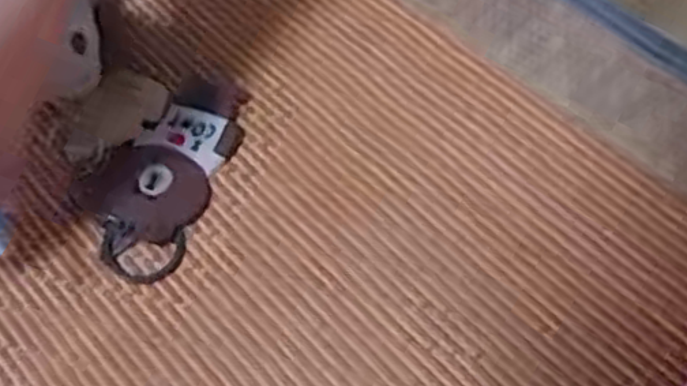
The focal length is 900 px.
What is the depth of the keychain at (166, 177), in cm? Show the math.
Endpoints: (139, 73), (139, 284)
Actual size ≈ 8.2 cm
Apparent size = 284 − 73 = 211 px
Depth = focal length × actual size / apparent size = 900 × 8.2 / 211 = 35.0 cm
